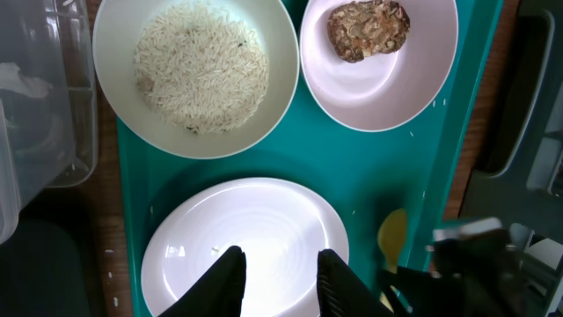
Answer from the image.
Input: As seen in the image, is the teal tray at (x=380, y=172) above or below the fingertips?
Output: Above
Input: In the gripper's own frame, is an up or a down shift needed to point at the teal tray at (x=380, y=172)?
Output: down
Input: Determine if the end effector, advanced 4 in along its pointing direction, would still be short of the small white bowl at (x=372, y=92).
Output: Yep
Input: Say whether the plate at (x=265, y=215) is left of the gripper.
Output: Yep
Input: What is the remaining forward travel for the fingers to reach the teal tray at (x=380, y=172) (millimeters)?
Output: 176
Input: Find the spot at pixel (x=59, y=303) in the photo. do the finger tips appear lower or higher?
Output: Higher
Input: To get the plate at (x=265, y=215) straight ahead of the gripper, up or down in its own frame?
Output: down
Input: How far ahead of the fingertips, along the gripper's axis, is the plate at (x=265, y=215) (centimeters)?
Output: 14.1
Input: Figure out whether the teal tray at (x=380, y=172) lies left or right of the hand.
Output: right
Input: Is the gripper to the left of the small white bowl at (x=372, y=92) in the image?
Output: Yep
